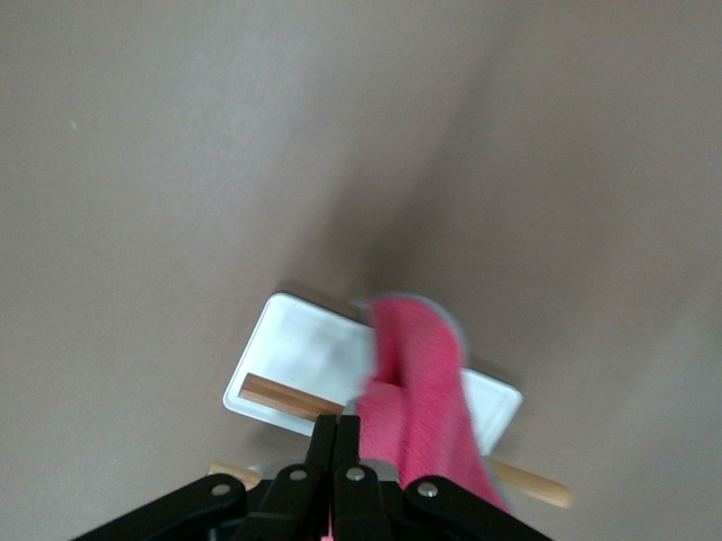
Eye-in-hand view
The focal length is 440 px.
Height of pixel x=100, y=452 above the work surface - 0.0in
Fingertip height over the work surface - 7.4in
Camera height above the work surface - 13.0in
